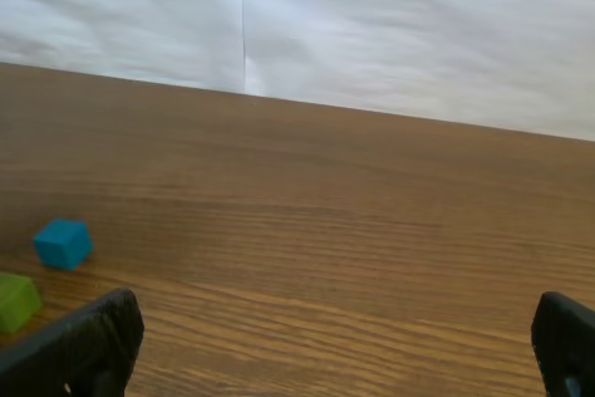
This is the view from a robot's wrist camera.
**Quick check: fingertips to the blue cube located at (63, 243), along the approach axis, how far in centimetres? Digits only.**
17.7

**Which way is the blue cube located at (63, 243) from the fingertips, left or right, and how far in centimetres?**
21.1 to the left

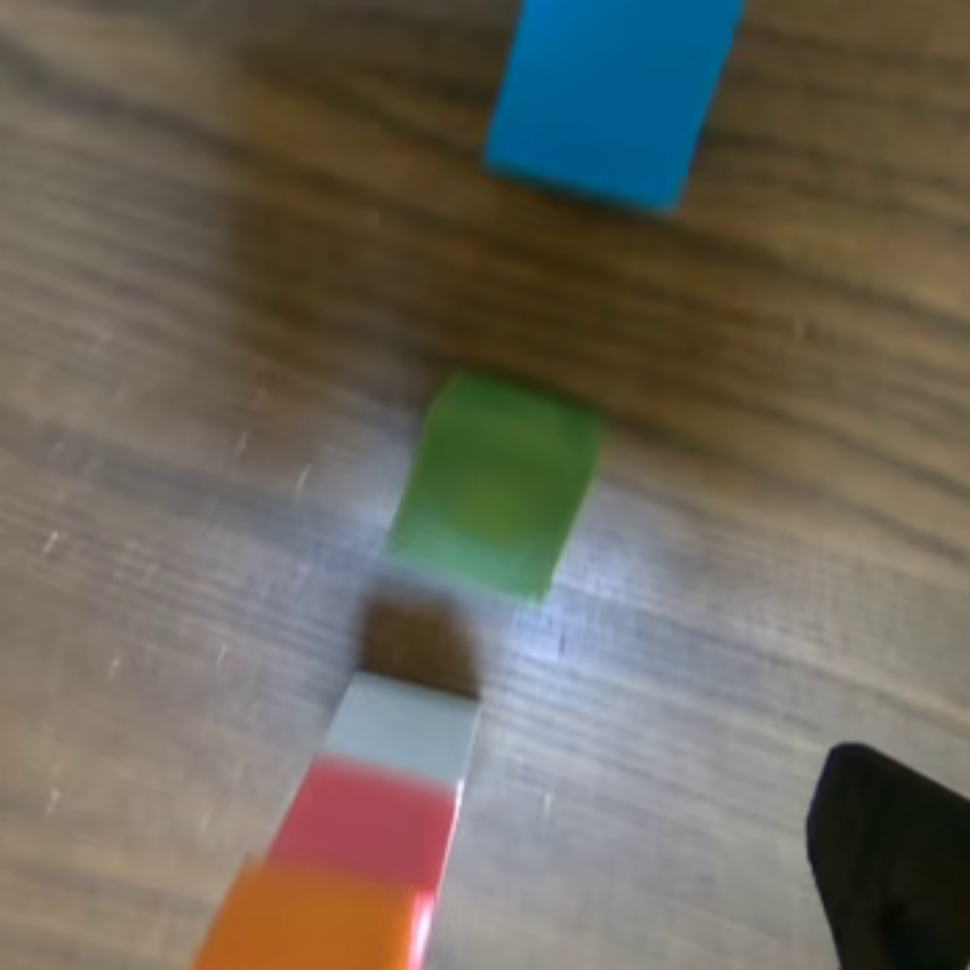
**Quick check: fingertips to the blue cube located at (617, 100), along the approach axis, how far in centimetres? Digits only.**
5.3

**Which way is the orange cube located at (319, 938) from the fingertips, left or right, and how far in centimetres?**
0.8 to the left

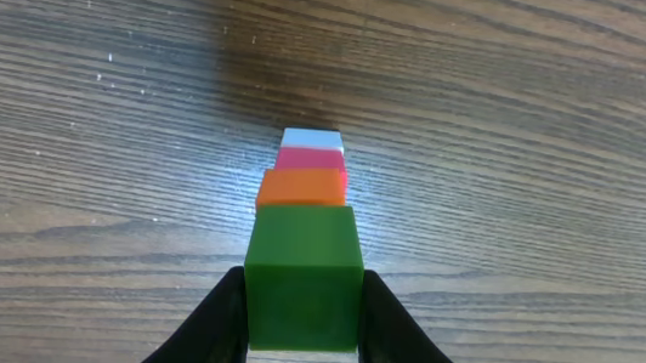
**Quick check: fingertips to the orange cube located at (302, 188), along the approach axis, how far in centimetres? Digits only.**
2.7

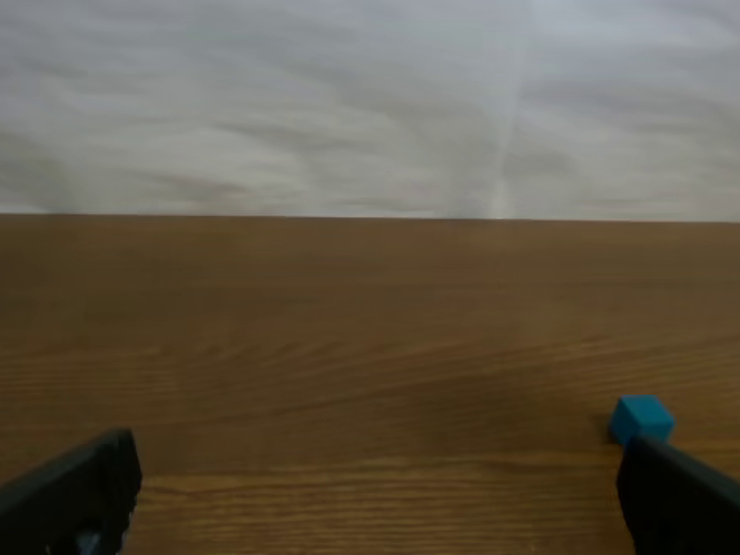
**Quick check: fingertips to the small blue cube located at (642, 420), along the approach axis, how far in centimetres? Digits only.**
18.7

